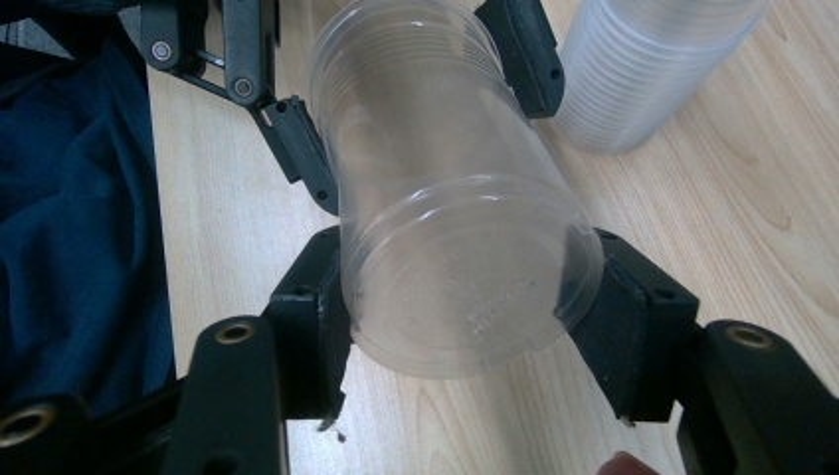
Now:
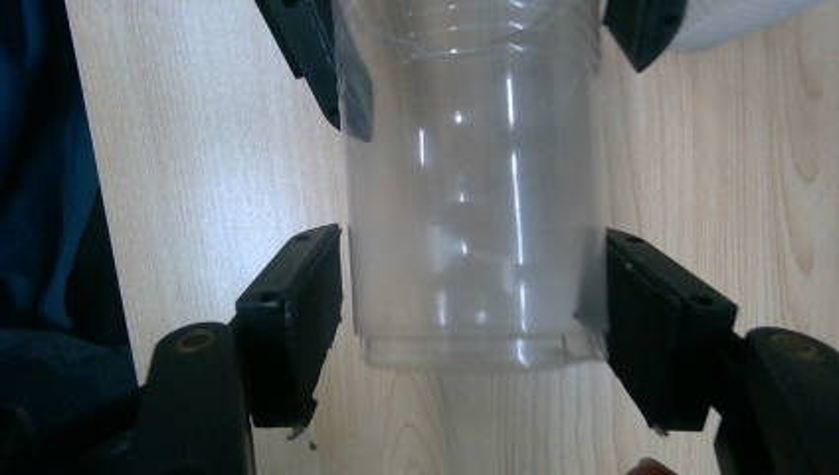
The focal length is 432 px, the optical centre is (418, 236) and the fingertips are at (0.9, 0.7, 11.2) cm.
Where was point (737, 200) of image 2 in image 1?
[723, 259]
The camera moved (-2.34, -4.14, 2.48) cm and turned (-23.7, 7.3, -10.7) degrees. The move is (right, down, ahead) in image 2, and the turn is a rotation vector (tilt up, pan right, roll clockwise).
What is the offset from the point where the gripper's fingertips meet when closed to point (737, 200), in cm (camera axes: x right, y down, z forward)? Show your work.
Match in image 1: (723, 259)
Lens distortion: small
Without the rotation = (723, 259) rotated by (23.7, -7.3, 10.7) degrees = (664, 131)
Disparity in x = 664 - 737 = -73 px
Pixels from centre = 664 - 418 = 246 px
Depth = (focal length * move right - pixels from centre * move ahead) / disparity = (432 * (-2.34) - 246 * 2.48) / (-73) = (-1010.88 - 610.08) / (-73) = -1620.96 / (-73) = 22.2 cm
Right of the camera ≈ 16.6 cm
Down from the camera ≈ -1.9 cm
Offset = (right, down, depth) - fingertips = (16.6, -1.9, 22.2) - (0.9, 0.7, 11.2) = (15.7, -2.6, 11.0) cm
Would closing now pinch that exact spot? no
